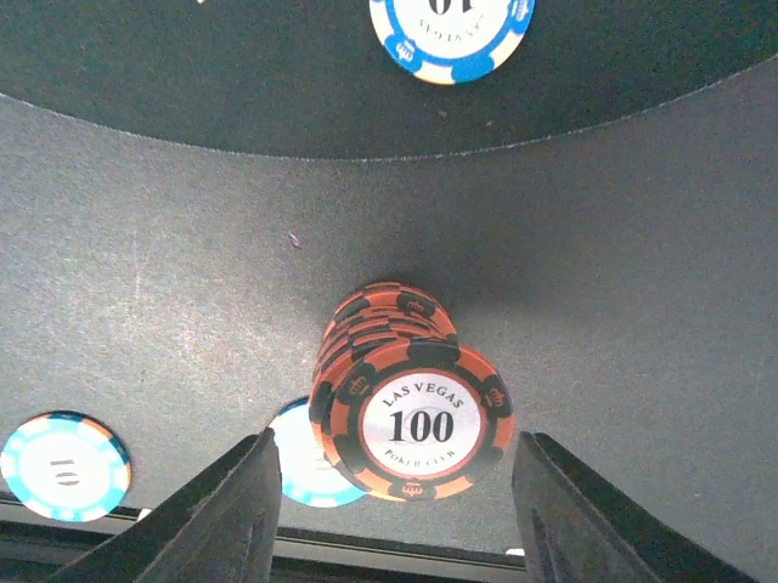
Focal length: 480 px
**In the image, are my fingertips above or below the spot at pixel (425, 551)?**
Above.

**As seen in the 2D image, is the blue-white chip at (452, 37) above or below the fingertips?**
Above.

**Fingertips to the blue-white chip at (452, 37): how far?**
9.8 cm.

